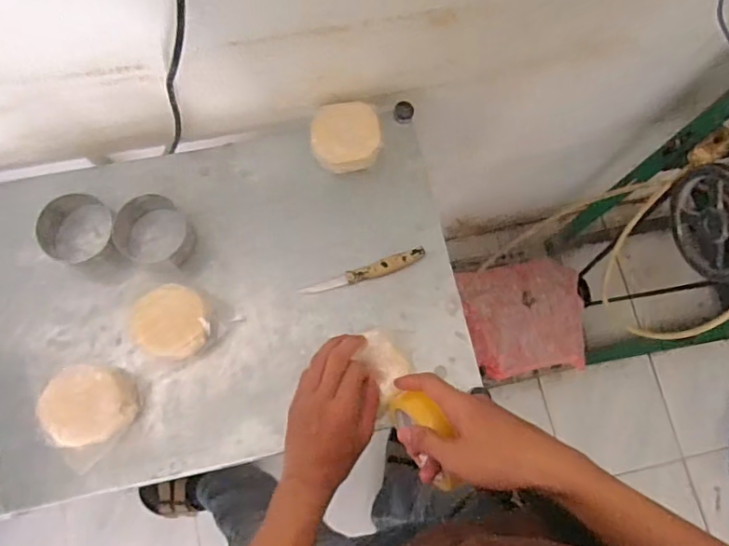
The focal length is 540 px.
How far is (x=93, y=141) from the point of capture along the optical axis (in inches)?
26.47

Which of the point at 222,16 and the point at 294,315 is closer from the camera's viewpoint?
the point at 222,16

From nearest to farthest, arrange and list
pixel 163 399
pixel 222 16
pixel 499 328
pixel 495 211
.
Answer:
pixel 222 16
pixel 163 399
pixel 499 328
pixel 495 211

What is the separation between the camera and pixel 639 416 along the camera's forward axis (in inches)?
52.67

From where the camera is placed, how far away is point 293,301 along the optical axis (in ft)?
2.131

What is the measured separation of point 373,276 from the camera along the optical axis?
648 mm

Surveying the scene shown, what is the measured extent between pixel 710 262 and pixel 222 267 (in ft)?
2.264

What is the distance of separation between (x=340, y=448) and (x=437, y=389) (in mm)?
113

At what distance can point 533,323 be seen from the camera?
1.171 m

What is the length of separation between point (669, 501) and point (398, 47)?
128.1 cm

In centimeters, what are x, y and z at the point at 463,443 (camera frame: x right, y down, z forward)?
(8.2, 14.2, 45.1)

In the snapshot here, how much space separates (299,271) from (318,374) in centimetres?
15.7

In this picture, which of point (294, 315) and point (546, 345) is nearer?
point (294, 315)

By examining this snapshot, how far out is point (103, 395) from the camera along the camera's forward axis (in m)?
0.574

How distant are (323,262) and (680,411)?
3.759 ft

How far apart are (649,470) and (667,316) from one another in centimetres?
42.2

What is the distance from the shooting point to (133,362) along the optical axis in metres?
0.634

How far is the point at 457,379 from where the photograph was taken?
62.4 cm

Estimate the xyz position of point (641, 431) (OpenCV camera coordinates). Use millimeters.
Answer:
(680, 390, 1330)

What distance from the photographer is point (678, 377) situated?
1360mm

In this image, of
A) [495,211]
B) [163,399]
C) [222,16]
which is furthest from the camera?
[495,211]

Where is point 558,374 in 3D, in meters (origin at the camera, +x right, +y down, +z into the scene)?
(0.490, 0.255, 1.368)

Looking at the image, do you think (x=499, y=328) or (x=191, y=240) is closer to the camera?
(x=191, y=240)
